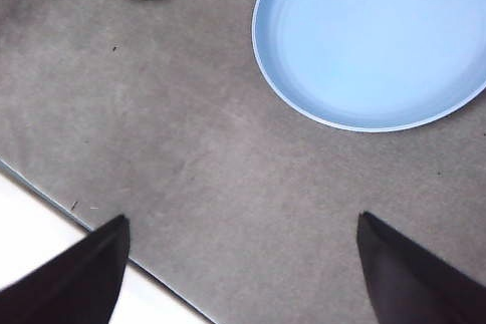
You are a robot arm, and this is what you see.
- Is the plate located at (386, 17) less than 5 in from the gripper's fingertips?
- No
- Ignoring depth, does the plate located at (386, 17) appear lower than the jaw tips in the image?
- No
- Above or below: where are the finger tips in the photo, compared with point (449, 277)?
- Above
